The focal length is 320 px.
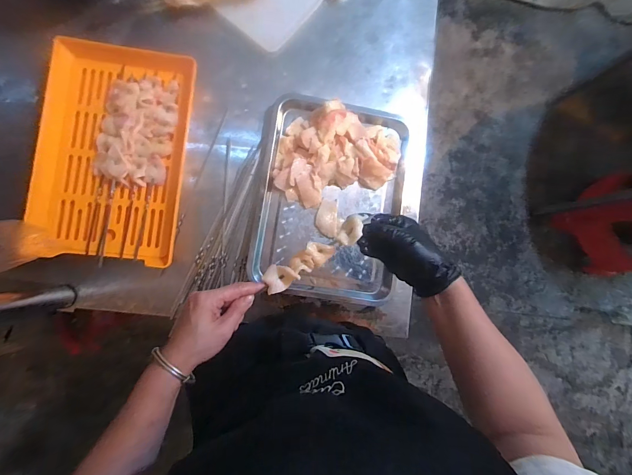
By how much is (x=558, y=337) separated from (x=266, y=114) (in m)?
1.66

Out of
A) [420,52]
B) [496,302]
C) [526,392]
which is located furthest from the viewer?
[496,302]

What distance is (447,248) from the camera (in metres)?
1.45

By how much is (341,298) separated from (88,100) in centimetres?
53.4

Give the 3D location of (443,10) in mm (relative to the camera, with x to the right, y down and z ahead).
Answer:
(581, -1038, 1484)

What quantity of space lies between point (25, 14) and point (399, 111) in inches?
25.73

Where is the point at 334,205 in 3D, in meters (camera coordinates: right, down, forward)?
(0.034, -0.058, 0.581)

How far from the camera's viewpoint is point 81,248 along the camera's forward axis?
0.51 meters

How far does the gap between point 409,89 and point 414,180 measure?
176 mm

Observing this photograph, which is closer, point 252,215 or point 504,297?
point 252,215

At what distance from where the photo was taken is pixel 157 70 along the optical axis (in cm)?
54.7

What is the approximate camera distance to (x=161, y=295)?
53.7cm

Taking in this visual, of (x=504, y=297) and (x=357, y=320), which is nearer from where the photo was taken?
(x=357, y=320)

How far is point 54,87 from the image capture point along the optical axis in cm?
50.9

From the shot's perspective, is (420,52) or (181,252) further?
(420,52)

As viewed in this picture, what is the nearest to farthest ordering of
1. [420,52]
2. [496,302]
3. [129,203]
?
[129,203]
[420,52]
[496,302]

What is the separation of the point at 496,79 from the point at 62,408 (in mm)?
2265

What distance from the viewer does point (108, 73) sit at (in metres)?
0.54

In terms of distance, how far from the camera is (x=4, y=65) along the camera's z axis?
1.744 ft

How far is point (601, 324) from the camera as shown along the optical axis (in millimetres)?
1528

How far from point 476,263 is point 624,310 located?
30.62 inches

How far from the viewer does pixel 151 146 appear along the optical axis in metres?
0.54

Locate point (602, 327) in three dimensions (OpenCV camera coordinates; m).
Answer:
(1.352, 0.423, 1.529)
